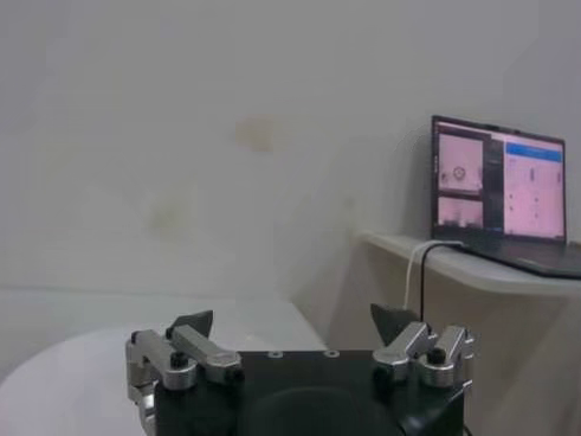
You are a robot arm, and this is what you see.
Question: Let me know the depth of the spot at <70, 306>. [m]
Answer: roughly 0.612 meters

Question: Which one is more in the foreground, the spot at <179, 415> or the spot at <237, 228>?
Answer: the spot at <179, 415>

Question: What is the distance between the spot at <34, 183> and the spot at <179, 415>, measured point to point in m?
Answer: roughly 0.685 meters

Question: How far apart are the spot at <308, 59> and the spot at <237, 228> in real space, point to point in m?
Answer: roughly 0.361 meters

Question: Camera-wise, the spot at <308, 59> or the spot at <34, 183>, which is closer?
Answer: the spot at <34, 183>

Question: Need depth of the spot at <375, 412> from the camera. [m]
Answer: roughly 0.130 meters

